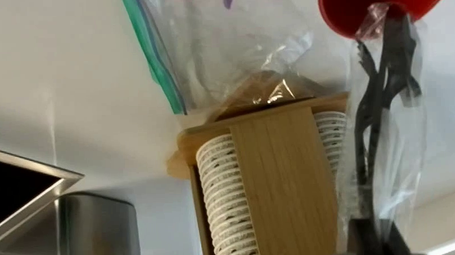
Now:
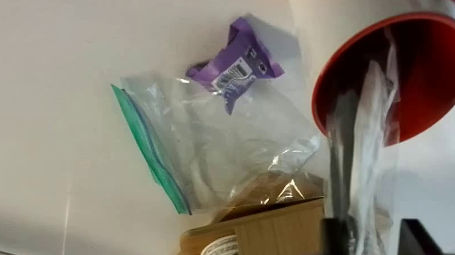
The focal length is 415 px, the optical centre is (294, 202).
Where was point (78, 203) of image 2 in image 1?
[77, 102]
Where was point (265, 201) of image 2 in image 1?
[258, 100]
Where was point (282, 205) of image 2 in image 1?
[274, 105]
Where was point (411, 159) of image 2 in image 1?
hidden
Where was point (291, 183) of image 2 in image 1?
[283, 82]
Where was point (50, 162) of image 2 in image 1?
[50, 56]
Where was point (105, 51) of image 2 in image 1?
out of view
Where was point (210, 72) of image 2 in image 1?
out of view
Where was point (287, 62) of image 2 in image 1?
out of view
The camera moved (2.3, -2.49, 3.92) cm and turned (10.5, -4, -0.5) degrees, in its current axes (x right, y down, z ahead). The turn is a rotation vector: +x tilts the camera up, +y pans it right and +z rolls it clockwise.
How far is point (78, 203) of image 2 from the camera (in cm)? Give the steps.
In image 1: (77, 102)
Lens distortion: small
Corrected for the turn = (77, 102) rotated by (-10.5, 4, 0.5) degrees = (118, 180)
Parallax in x = 118 − 78 = 40 px
Pixels from centre = 118 − 294 = -176 px
Depth = (focal length × move right − pixels from centre × move ahead) / parallax = (415 × 2.3 − (-176) × 3.92) / 40 = (954.5 − (-689.92)) / 40 = 1644.42 / 40 = 41.1 cm
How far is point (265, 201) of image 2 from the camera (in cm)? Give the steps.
In image 1: (258, 100)
Lens distortion: small
Corrected for the turn = (258, 100) rotated by (-10.5, 4, 0.5) degrees = (288, 178)
Parallax in x = 288 − 265 = 23 px
Pixels from centre = 288 − 294 = -6 px
Depth = (focal length × move right − pixels from centre × move ahead) / parallax = (415 × 2.3 − (-6) × 3.92) / 23 = (954.5 − (-23.52)) / 23 = 978.02 / 23 = 42.5 cm
